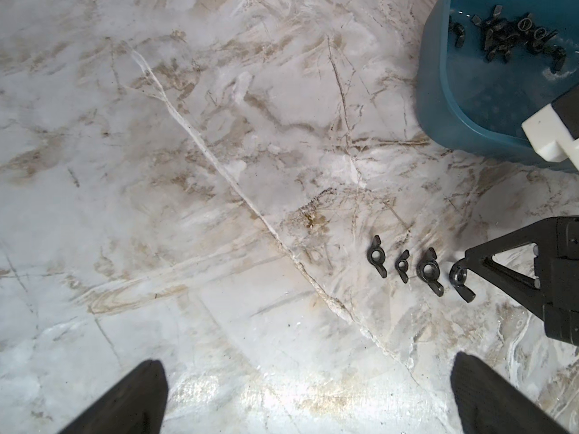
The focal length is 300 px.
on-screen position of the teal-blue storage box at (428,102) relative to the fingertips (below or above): above
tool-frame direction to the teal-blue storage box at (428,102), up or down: up
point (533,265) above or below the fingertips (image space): above
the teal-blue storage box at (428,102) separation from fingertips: 23cm
